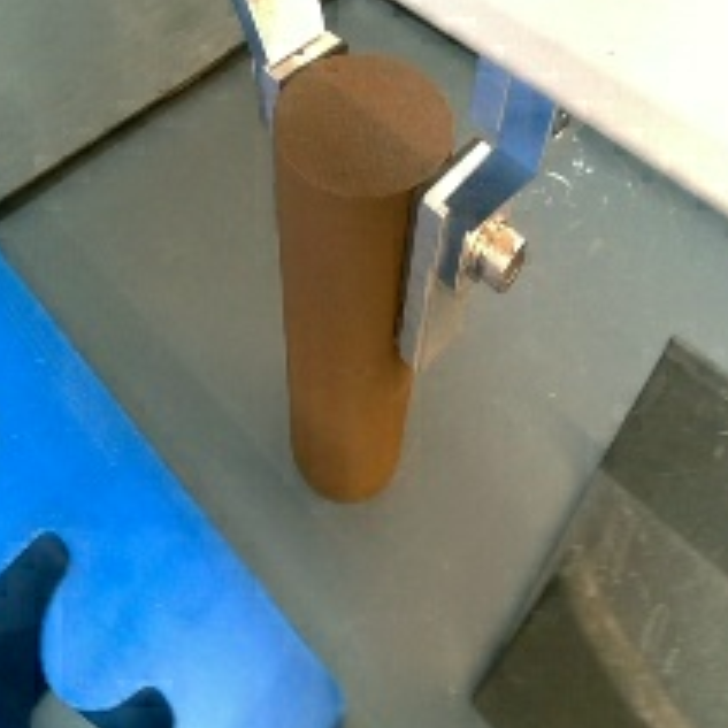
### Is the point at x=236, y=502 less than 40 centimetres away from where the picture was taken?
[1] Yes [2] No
[1] Yes

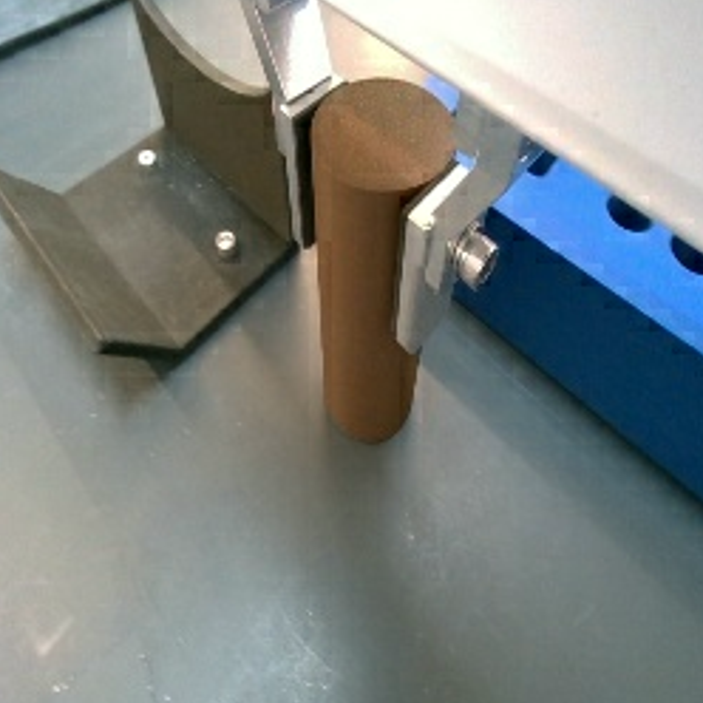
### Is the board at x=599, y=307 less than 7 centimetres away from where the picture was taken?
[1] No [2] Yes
[1] No

